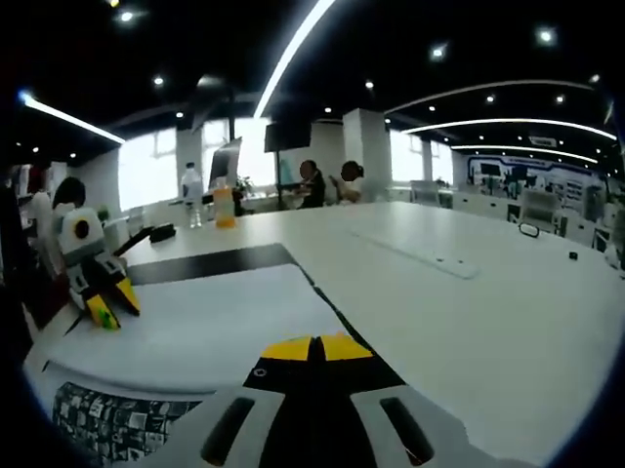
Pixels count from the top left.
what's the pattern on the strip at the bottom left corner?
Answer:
It has a black and white patchwork of small picture-like blocks.
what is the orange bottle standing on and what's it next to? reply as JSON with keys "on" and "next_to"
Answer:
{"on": "white table", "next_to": "clear bottle"}
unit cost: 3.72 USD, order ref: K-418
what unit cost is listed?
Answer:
3.72 USD
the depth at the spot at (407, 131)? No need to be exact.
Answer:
183 inches
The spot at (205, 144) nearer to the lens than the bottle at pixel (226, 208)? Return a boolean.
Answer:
False
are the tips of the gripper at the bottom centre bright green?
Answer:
No, they're yellow.
